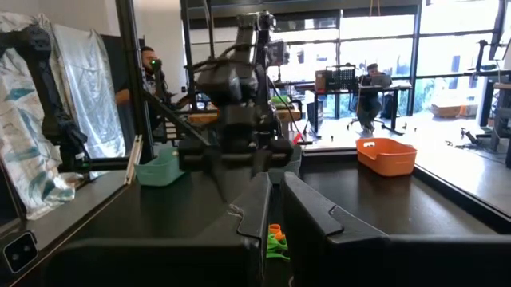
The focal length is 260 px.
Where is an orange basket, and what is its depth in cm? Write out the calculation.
Position in the image: (387, 155)
Endpoints: (358, 157), (415, 157)
Span in pixels = 415 - 358 = 57 px
Real span ~ 13.4 cm
Depth = focal length * real span / span in pixels = 260 * 13.4 / 57 = 61.1 cm
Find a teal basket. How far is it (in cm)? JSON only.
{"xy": [158, 172], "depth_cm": 62.6}
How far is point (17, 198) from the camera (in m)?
2.280
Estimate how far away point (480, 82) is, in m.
3.660
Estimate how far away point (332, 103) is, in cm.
374.4
